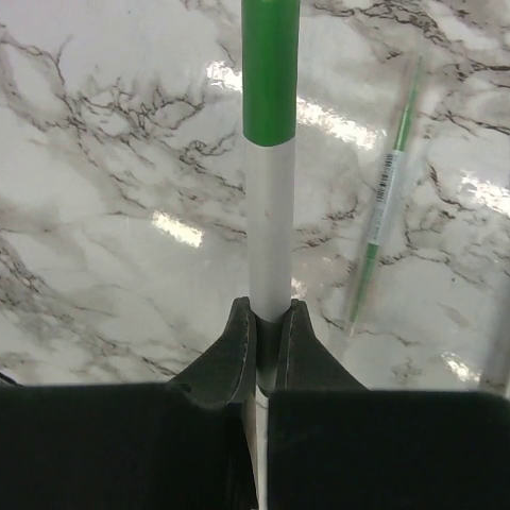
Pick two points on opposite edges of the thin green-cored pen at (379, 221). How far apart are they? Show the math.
Real span: about 14.7 cm
Edges: (351, 333), (421, 61)
Apparent span = sqrt((421 - 351)^2 + (333 - 61)^2) = 281 px
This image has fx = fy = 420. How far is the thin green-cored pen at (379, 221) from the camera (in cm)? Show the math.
Distance = focal length * real span / apparent span = 420 * 14.7 / 281 = 22.0 cm
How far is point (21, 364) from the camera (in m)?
0.284
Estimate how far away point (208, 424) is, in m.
0.046
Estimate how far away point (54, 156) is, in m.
0.254
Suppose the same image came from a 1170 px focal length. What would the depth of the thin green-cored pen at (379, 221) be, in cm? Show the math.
Distance = focal length * real span / apparent span = 1170 * 14.7 / 281 = 61.2 cm
